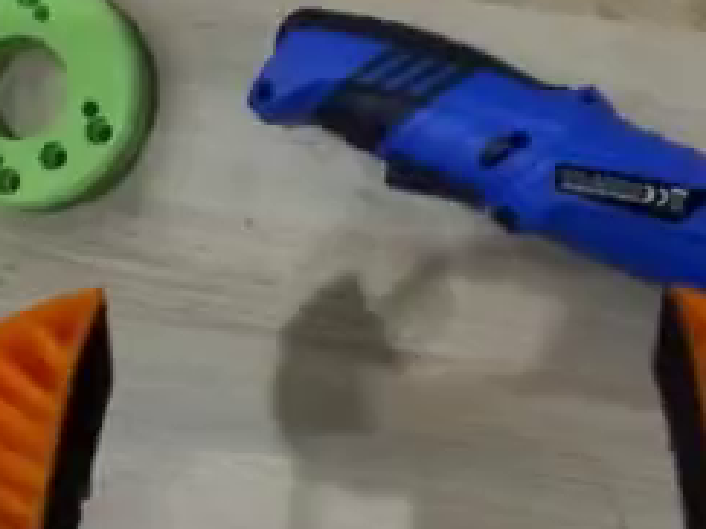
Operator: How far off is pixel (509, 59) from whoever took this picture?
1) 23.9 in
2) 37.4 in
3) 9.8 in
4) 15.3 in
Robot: 4)
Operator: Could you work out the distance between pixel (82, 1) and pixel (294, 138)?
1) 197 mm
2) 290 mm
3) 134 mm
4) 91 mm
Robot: 4)
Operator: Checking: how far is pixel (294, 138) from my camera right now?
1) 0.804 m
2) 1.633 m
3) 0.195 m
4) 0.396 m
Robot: 4)
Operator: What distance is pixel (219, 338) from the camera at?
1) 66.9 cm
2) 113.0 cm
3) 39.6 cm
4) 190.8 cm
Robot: 3)
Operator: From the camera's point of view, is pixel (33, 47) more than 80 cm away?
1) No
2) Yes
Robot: 1)
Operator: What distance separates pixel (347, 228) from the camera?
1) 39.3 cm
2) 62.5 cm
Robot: 1)
